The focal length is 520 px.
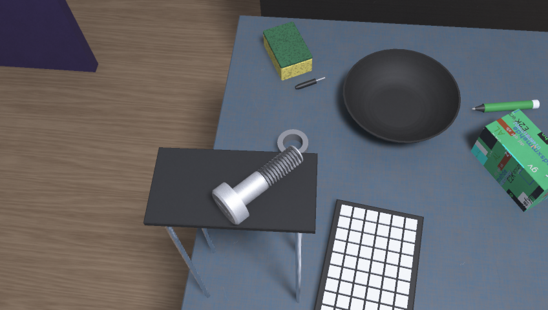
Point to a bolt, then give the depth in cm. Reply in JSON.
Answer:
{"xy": [254, 185], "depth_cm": 45.8}

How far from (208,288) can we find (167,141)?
1.16 meters

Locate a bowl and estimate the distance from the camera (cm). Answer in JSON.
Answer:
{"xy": [401, 95], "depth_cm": 87.7}

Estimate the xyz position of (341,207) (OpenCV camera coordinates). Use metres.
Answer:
(0.100, 0.078, 0.765)

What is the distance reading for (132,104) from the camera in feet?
6.30

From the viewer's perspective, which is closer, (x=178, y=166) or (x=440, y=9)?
(x=178, y=166)

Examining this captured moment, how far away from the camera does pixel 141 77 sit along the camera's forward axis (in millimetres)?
1982

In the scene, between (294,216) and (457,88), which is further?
(457,88)

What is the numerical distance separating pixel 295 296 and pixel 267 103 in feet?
1.10

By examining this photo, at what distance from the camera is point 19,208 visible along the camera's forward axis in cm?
172.5

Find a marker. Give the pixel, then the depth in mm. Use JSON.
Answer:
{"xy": [508, 106], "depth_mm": 847}

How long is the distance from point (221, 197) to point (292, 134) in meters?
0.40

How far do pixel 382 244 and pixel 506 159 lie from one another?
0.22 m

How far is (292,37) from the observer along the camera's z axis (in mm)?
906

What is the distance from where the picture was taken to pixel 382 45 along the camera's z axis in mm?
940

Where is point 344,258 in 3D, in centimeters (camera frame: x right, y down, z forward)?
(9.9, 14.7, 72.9)

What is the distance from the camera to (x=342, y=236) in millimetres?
743

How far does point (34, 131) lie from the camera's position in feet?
6.16

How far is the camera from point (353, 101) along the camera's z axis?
2.809 feet

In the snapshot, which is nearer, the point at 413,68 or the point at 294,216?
the point at 294,216
